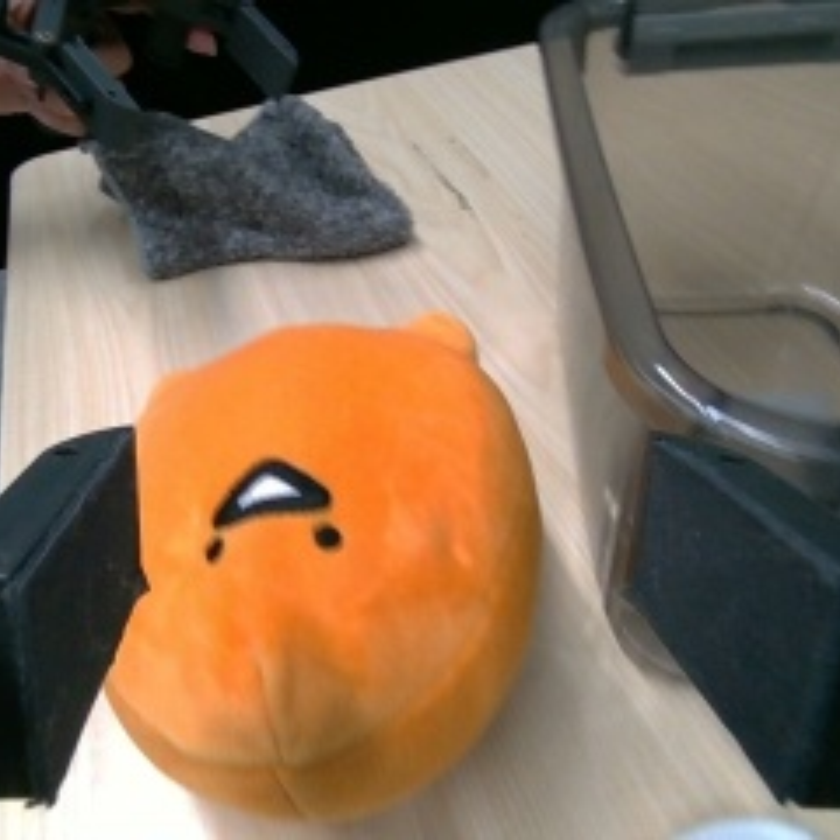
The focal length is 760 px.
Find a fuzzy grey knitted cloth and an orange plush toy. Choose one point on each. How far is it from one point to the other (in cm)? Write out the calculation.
Fuzzy grey knitted cloth: pixel (267, 194), depth ≈ 39.2 cm
Orange plush toy: pixel (320, 656), depth ≈ 15.3 cm
Difference in the image plane ≈ 16.6 cm
Depth difference = 39.2 - 15.3 = 23.9 cm
Total distance = √(difference in the image plane² + depth difference²) = √(16.6² + 23.9²) = 29.1 cm
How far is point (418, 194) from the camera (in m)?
0.45
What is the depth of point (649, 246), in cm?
34.0
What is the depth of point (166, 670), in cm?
16.3
